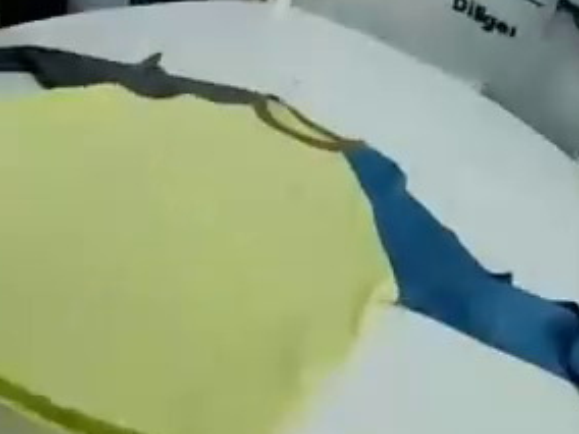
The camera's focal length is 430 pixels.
As far as I can tell, the spot at (274, 188) is 14.3 inches from the camera.
The range from the camera to the spot at (96, 104) is 15.4 inches.
The spot at (123, 174) sits deeper in the scene than the spot at (382, 408), by 3.5 inches.
The spot at (406, 94) sits 28.9 inches from the camera.
The depth of the spot at (445, 64) is 98.5 inches.
The estimated distance from the spot at (96, 104) to the spot at (406, 94) is 21.1 inches.
The spot at (274, 188) lies at a distance from the spot at (123, 174) of about 4.9 inches.
The z-distance from the camera to the spot at (284, 49) is 29.3 inches.
